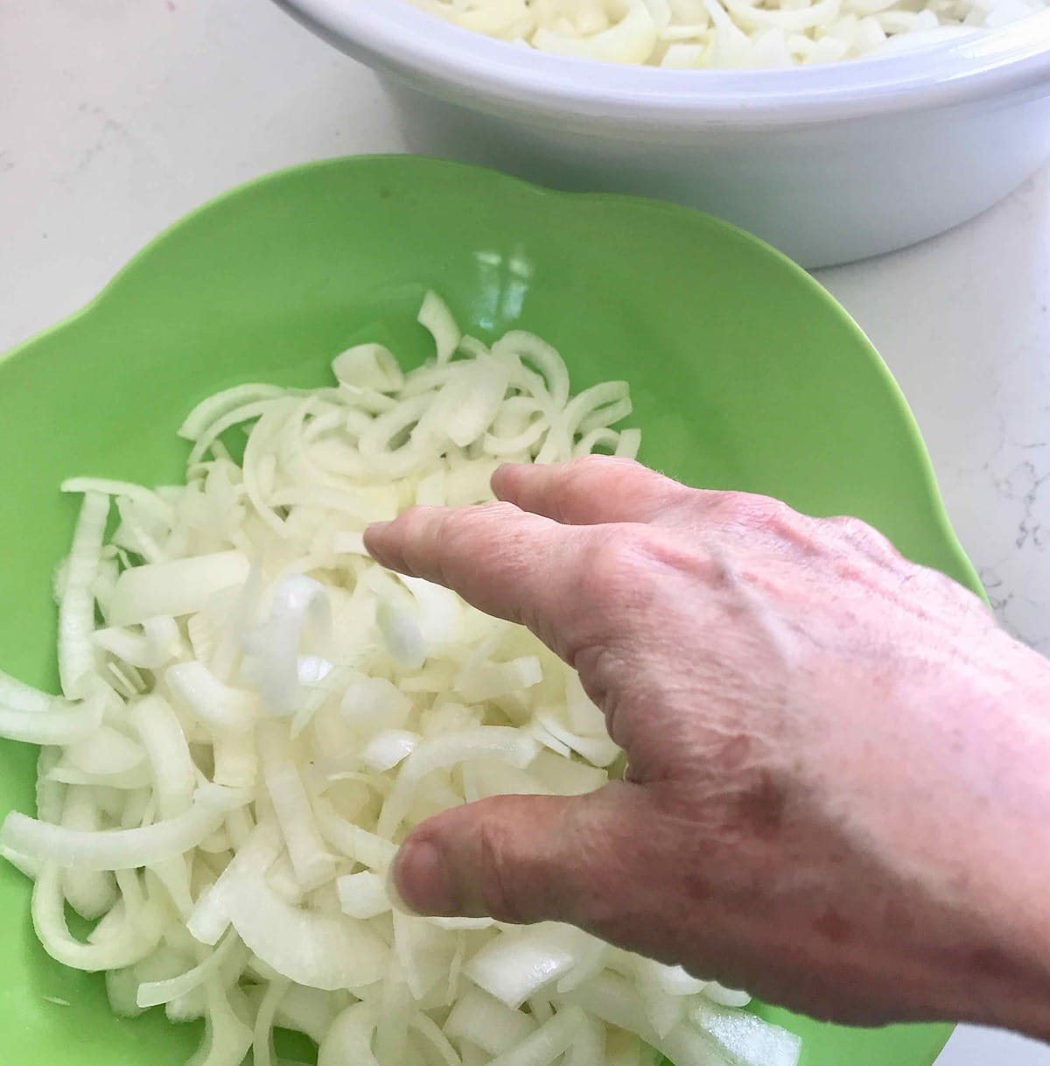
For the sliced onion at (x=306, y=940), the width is 2 centimetres.
